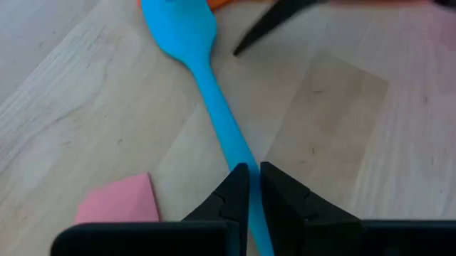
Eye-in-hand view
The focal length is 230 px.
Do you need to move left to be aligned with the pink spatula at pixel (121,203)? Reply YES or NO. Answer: YES
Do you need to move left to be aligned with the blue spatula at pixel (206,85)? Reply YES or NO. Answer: YES
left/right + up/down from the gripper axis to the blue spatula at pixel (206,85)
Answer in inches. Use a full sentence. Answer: To line the gripper up with the blue spatula at pixel (206,85) in its own frame, it should move 0.9 in left and 1.4 in up.
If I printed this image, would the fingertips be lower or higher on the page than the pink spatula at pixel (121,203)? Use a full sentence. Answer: In the image, the fingertips appear higher than the pink spatula at pixel (121,203).
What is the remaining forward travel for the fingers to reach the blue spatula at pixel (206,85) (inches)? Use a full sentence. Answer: For the fingertips to be even with the blue spatula at pixel (206,85), the arm must advance 1.0 in.
